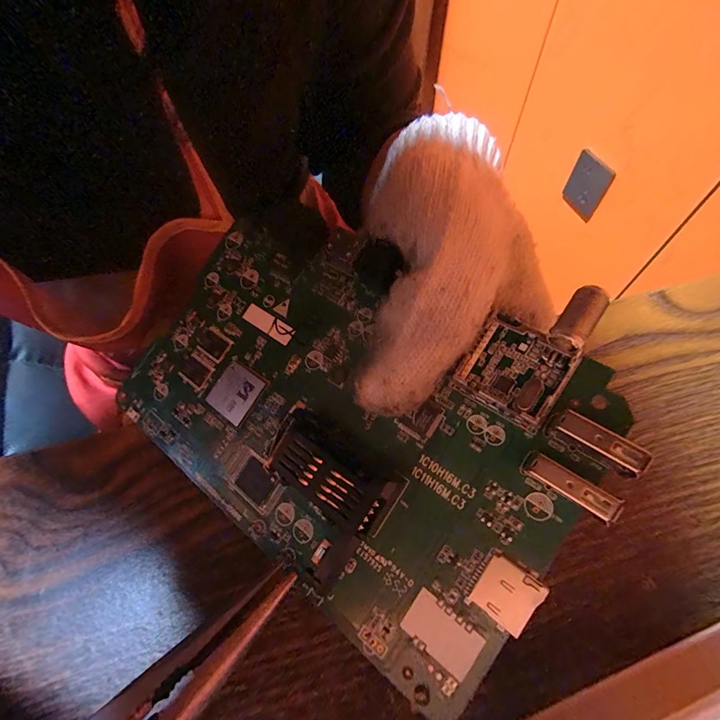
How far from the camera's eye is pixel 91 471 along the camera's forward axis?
13.7cm

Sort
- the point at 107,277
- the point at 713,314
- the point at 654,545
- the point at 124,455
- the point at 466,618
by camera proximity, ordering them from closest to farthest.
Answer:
the point at 466,618 < the point at 654,545 < the point at 124,455 < the point at 713,314 < the point at 107,277

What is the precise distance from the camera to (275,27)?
197mm

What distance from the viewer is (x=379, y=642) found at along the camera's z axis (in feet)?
0.32

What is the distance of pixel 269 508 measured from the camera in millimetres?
118

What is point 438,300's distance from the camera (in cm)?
9.4

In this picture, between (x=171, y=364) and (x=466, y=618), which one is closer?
(x=466, y=618)

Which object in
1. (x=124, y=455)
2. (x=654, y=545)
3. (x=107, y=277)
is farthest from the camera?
(x=107, y=277)

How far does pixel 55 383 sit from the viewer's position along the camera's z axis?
42.4cm

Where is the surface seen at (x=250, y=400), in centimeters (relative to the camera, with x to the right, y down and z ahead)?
(-4.1, 1.5, 13.0)

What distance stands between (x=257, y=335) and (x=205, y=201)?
0.276 feet

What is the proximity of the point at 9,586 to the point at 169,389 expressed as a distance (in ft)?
0.26

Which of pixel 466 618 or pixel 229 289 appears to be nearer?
pixel 466 618

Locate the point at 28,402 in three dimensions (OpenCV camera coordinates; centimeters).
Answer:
(-36.8, 4.8, 38.8)

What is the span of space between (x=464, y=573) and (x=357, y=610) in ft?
0.11

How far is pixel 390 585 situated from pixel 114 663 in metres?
0.09

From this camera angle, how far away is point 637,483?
0.12 metres

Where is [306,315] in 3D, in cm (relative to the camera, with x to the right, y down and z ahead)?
(-2.1, -1.7, 13.5)

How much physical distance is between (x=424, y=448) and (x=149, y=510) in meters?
0.10

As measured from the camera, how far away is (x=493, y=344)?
0.10 metres

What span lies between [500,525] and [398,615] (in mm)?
39

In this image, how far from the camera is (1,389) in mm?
375

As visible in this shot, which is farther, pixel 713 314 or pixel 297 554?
pixel 713 314
